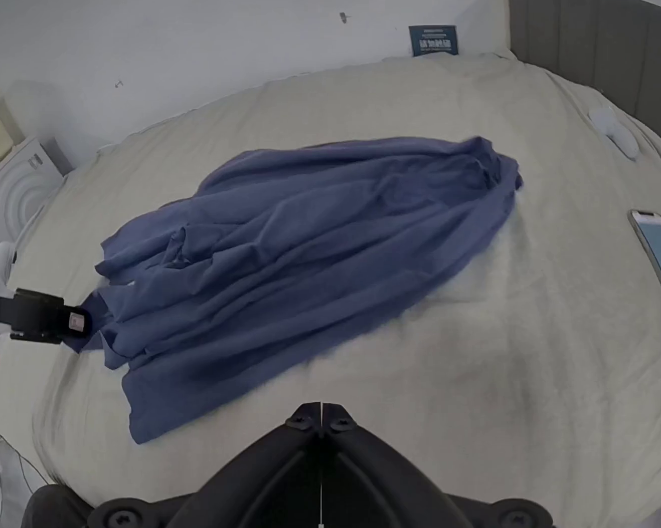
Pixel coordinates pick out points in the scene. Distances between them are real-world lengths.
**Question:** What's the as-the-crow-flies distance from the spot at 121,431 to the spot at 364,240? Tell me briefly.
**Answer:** 0.287 m or so.

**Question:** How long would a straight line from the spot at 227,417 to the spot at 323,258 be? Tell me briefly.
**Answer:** Looks like 0.150 m.

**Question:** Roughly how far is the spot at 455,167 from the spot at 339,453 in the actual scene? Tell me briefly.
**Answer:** Around 0.287 m.

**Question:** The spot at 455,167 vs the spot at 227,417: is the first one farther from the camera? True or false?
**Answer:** true

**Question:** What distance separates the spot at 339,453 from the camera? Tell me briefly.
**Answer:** It's roughly 0.073 m from the lens.

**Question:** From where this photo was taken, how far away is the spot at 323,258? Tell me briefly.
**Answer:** Roughly 0.240 m from the viewpoint.

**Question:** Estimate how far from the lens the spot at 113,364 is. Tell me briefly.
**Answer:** About 0.228 m.

